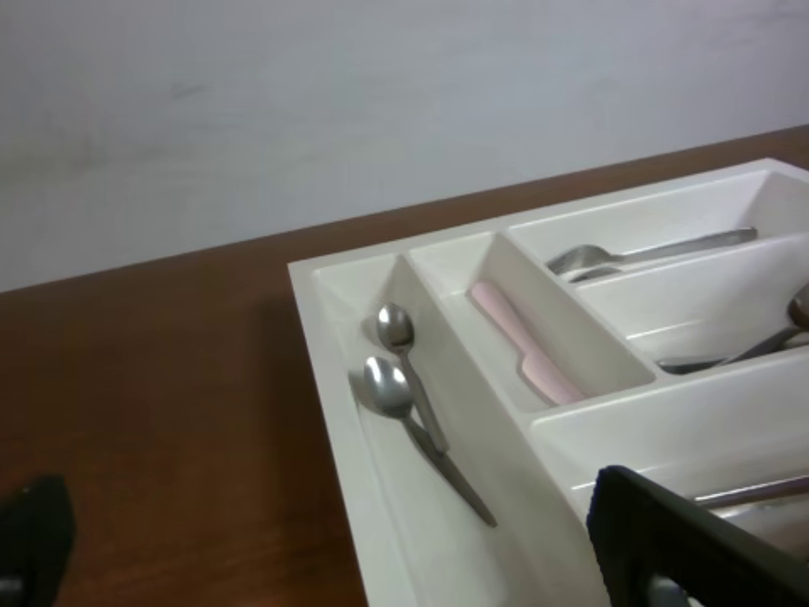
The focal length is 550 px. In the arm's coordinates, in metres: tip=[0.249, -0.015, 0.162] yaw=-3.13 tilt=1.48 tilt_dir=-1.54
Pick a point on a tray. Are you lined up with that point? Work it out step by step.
Tray: at (740, 424)
Spot straight below the gripper: below the picture
Error right in the picture: about 0.196 m
Error up in the picture: about 0.151 m
Picture right, in the arm's axes = (cos(yaw), sin(yaw)) = (cos(-3.13), sin(-3.13)) = (-1.000, -0.012)
Picture up, in the arm's axes = (-sin(yaw), cos(yaw)) = (0.012, -1.000)
Move = error right * picture right + error up * picture up = 0.196 * (-1.000, -0.012) + 0.151 * (0.012, -1.000) = (-0.194, -0.153) m
Target = tip + move = (0.249, -0.015) + (-0.194, -0.153) = (0.055, -0.168) m
Distance to move = sqrt((-0.194)^2 + (-0.153)^2) = 0.247 m
Lined up (within 0.02 m)? 0.247 >= 0.02, so no
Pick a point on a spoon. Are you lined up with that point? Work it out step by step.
Spoon: at (391, 321)
Spot straight below the gripper: below the picture
Error right in the picture: about 0.020 m
Error up in the picture: about 0.276 m
Picture right, in the arm's axes = (cos(yaw), sin(yaw)) = (cos(-3.13), sin(-3.13)) = (-1.000, -0.012)
Picture up, in the arm's axes = (-sin(yaw), cos(yaw)) = (0.012, -1.000)
Move = error right * picture right + error up * picture up = 0.020 * (-1.000, -0.012) + 0.276 * (0.012, -1.000) = (-0.017, -0.276) m
Target = tip + move = (0.249, -0.015) + (-0.017, -0.276) = (0.232, -0.291) m
Distance to move = sqrt((-0.017)^2 + (-0.276)^2) = 0.277 m
Lined up (within 0.02 m)? 0.277 >= 0.02, so no
